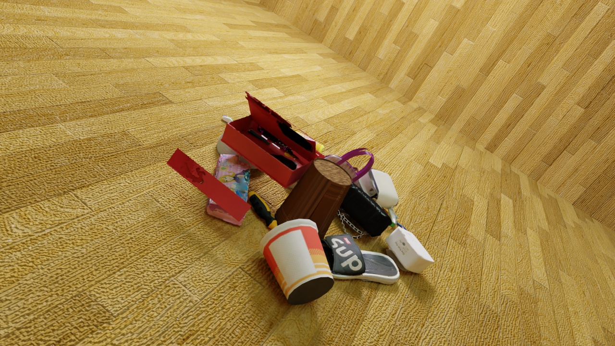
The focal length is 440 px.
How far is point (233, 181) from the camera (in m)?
0.983
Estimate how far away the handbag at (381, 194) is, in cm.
131.0
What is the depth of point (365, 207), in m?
1.131
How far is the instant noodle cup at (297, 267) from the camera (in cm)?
85.0
